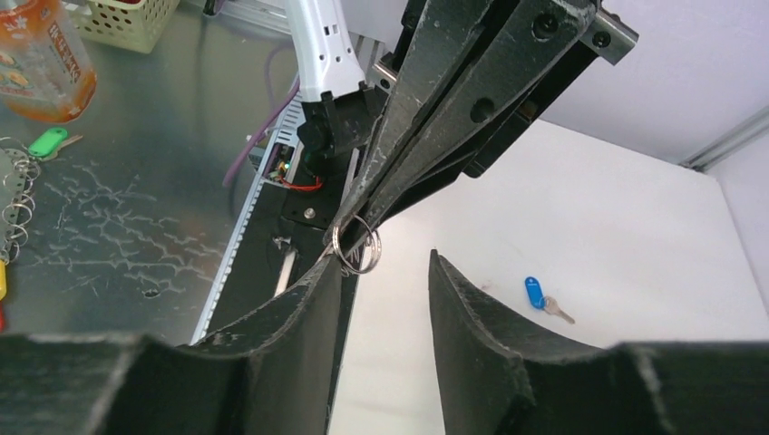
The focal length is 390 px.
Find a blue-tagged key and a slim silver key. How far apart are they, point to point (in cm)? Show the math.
Blue-tagged key: at (532, 285), depth: about 55.8 cm
Slim silver key: at (553, 310), depth: about 55.3 cm
Offset across the image: about 4.5 cm
Depth offset = 55.8 - 55.3 = 0.5 cm
Total distance = sqrt(offset across the image^2 + depth offset^2) = sqrt(4.5^2 + 0.5^2) = 4.5 cm
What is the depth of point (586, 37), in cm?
13.5
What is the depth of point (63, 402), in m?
0.03
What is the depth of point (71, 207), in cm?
44.3
